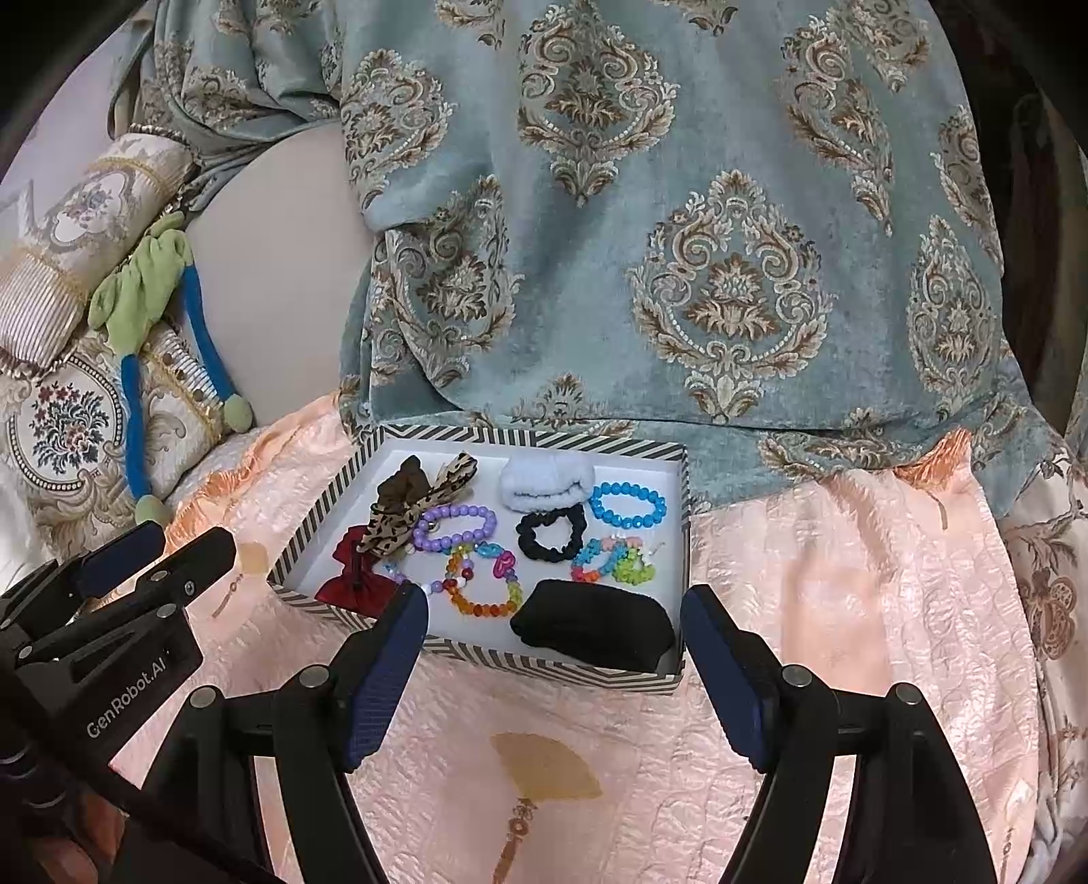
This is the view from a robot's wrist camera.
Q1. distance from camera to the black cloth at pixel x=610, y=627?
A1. It's roughly 24.8cm from the lens.

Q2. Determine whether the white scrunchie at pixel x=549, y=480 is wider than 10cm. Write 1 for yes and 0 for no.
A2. 0

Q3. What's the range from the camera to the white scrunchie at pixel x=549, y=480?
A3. It's 35.9cm away.

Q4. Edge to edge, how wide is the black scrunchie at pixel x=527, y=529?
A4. 5.6cm

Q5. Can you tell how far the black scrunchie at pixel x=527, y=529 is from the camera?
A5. 35.0cm.

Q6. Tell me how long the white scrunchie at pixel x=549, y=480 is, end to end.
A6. I'd put the white scrunchie at pixel x=549, y=480 at 8.2cm.

